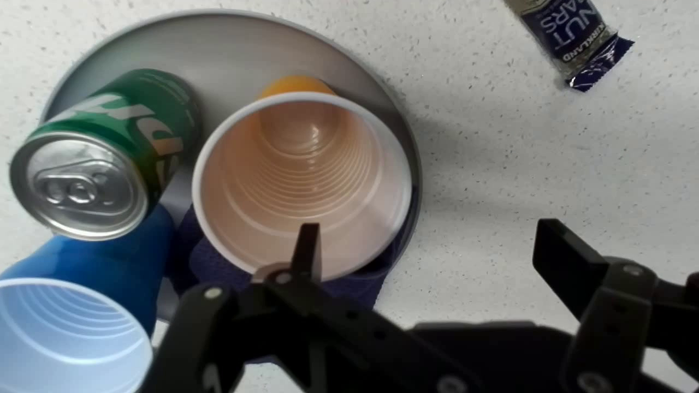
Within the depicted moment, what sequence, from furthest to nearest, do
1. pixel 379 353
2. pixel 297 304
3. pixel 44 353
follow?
pixel 44 353
pixel 297 304
pixel 379 353

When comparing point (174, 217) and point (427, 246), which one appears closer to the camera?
point (174, 217)

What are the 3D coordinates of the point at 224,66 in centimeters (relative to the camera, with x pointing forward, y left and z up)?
(25.8, 8.2, 8.4)

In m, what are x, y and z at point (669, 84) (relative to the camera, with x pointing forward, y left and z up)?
(0.298, -0.235, 0.083)

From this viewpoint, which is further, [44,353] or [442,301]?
[442,301]

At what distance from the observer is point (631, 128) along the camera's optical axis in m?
0.313

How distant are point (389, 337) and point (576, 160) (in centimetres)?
29.9

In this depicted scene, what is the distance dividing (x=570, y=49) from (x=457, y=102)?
7.7 centimetres

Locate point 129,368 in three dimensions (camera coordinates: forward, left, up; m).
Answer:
(0.220, 0.122, -0.094)

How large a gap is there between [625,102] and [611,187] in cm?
7.5

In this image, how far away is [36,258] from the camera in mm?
195

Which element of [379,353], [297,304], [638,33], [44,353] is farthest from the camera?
[638,33]

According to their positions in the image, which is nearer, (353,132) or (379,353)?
(379,353)

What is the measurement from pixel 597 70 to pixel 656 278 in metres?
0.203

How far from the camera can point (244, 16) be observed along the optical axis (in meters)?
0.245

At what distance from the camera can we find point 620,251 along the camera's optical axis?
14.83 inches

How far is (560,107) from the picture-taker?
0.978ft

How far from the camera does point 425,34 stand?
262 mm

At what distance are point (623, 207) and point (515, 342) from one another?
12.89 inches

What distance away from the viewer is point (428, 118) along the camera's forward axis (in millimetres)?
291

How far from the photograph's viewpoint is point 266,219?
0.229m

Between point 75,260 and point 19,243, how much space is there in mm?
163

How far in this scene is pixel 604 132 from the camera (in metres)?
0.312
